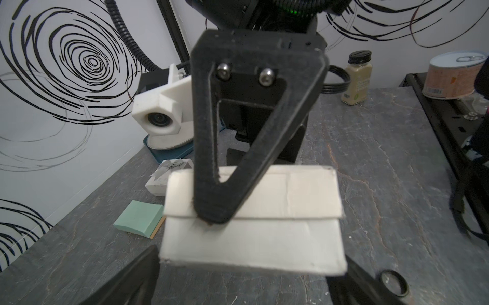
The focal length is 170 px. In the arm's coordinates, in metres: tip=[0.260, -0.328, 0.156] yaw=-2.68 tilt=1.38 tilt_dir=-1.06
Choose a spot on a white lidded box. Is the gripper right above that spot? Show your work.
White lidded box: at (251, 242)
Spot straight below the gripper: (243, 250)
Offset right in the image ≈ 0.011 m
Offset up in the image ≈ -0.011 m (measured in the arm's xy plane; from this camera angle, the point appears above the landing spot)
Image right, in the arm's axes = (cos(yaw), sin(yaw)) = (cos(-2.68), sin(-2.68)) = (-0.895, -0.445)
Image up, in the arm's axes = (-sin(yaw), cos(yaw)) = (0.445, -0.895)
Move = offset right × image right + offset up × image up = 0.011 × (-0.895, -0.445) + (-0.011) × (0.445, -0.895) = (-0.015, 0.005) m
Target = tip + move = (0.260, -0.328) + (-0.015, 0.005) = (0.245, -0.323) m
Length of the move = √((-0.015)² + 0.005²) = 0.016 m
Lined up (within 0.02 m)? 0.016 < 0.02, so yes
